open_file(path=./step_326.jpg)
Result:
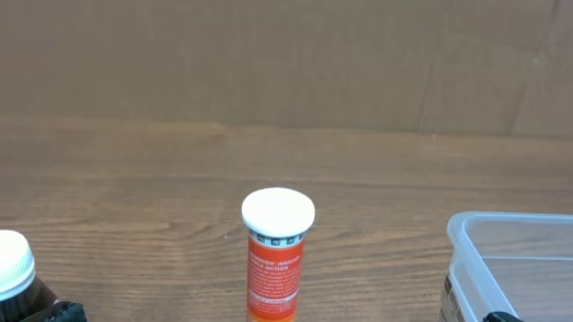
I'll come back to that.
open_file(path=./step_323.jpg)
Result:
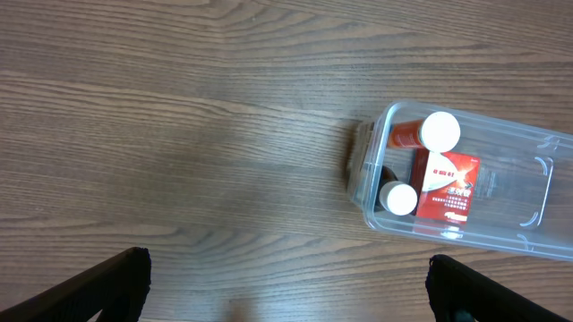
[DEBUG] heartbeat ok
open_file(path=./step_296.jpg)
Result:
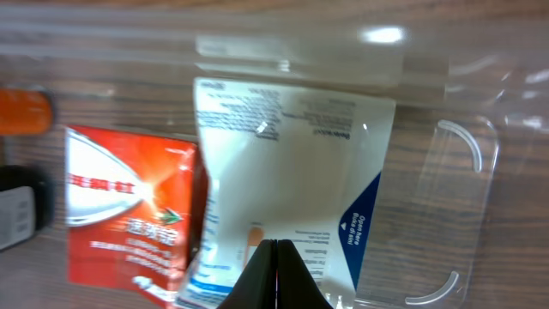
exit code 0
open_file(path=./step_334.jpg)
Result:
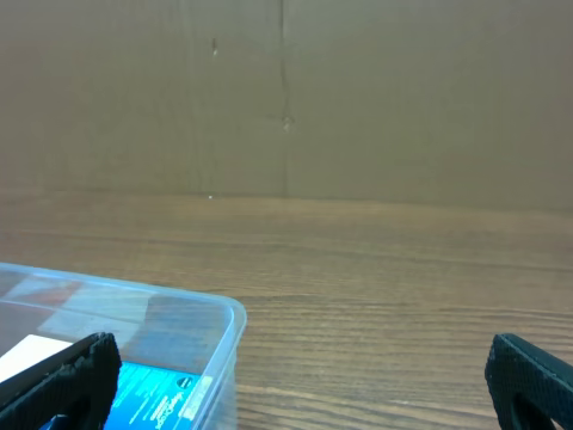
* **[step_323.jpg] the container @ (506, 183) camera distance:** 41.0 cm
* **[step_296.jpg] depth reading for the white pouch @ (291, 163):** 11.8 cm
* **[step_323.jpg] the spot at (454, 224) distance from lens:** 36.2 cm
